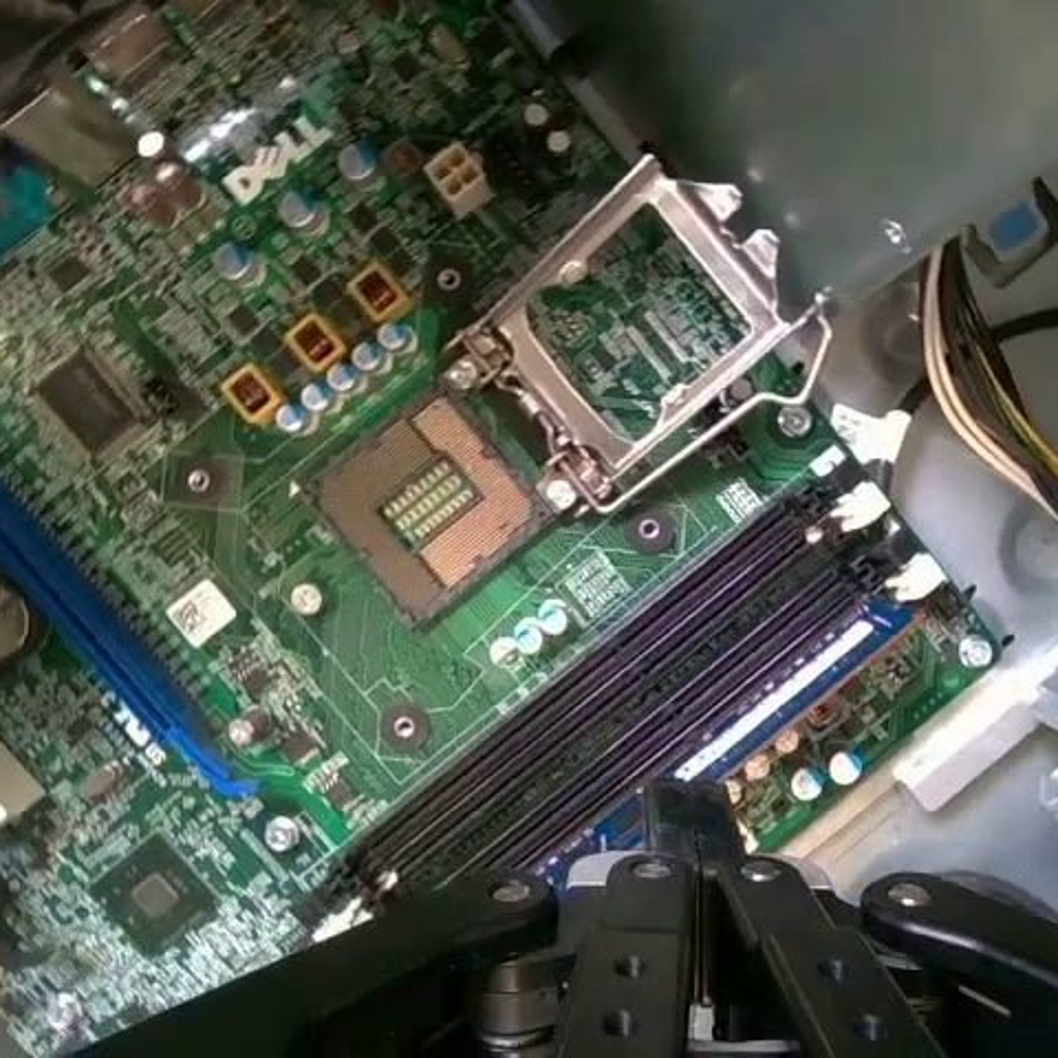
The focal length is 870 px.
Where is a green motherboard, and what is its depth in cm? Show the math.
Location: (146, 395)
Edges: (9, 253), (464, 747)
Apparent size = √((464 - 9)² + (747 - 253)²) = 672 px
Real size ≈ 15.4 cm
Distance = focal length × real size / apparent size = 870 × 15.4 / 672 = 19.9 cm
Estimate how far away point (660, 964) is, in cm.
9.0
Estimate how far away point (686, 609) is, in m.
0.203
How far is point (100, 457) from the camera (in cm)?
19.9
